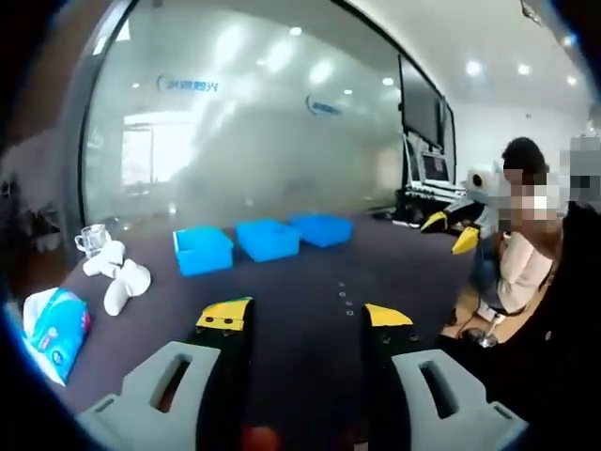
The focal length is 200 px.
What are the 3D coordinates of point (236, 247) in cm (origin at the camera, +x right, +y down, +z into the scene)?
(-18.1, 7.8, 48.9)

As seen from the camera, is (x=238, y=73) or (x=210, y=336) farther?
(x=238, y=73)

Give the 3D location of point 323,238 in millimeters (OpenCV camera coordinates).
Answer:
(44, 53, 507)

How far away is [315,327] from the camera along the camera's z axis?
226 mm

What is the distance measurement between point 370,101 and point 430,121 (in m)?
0.415

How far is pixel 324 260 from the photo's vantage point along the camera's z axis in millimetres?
434

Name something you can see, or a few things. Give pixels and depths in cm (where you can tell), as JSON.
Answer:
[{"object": "person", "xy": [527, 262]}, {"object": "glass wall", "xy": [253, 122]}, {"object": "blue tissue pack", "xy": [55, 329]}, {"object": "dark table", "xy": [282, 282], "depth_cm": 33.7}, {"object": "glass cup", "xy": [91, 240]}]

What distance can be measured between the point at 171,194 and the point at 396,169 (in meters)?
1.464

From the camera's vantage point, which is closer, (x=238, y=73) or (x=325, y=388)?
(x=325, y=388)

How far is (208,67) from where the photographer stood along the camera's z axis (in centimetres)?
50.9

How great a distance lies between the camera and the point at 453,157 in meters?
2.593

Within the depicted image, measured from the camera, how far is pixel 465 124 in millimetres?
2308

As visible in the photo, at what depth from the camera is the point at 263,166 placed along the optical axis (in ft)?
2.478

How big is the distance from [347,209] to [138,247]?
0.995 m

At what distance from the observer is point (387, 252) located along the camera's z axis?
480 millimetres

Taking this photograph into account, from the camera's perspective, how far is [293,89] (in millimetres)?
752

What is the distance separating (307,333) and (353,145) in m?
1.032

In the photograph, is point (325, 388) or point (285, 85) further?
point (285, 85)
